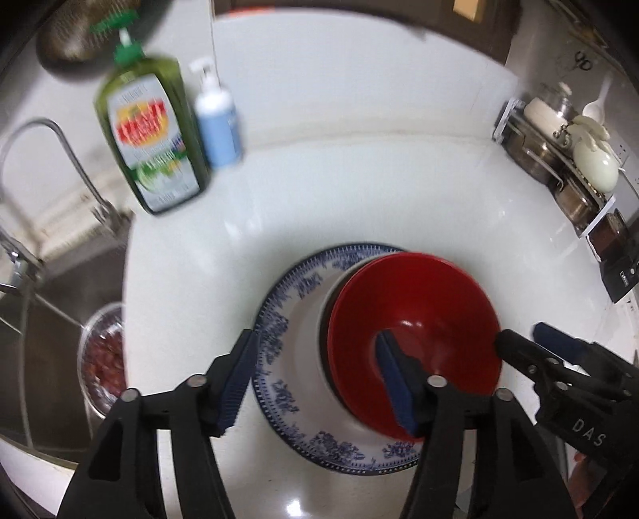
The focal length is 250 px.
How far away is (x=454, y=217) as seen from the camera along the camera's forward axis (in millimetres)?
321

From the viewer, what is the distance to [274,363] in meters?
0.19

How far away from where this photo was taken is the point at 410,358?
0.09m

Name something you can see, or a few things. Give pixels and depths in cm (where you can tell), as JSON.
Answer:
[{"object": "wire rack", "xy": [559, 159]}, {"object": "smaller blue pump bottle", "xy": [218, 123], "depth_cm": 26.9}, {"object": "white countertop", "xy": [360, 179], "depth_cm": 34.7}, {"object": "steel sink", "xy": [52, 319]}, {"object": "curved tap", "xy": [78, 165]}, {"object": "blue-patterned plate", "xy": [280, 331], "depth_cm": 20.5}]

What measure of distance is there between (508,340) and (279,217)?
0.901 feet

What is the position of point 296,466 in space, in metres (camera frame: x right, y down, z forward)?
(-0.017, 0.169, 0.163)

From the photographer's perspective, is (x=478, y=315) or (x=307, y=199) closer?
(x=478, y=315)

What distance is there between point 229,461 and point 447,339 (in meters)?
0.21

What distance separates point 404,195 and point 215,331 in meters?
0.31

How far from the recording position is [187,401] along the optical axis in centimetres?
6.2

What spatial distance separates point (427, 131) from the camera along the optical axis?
458mm

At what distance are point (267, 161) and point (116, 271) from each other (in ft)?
0.95

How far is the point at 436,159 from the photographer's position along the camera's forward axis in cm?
40.4

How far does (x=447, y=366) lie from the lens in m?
0.16

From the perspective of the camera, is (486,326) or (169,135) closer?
(486,326)

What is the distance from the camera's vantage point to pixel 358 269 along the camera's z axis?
0.16m

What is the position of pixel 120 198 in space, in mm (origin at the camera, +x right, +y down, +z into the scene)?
(-350, -131, 320)

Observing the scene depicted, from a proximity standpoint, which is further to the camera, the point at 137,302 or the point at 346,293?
the point at 137,302
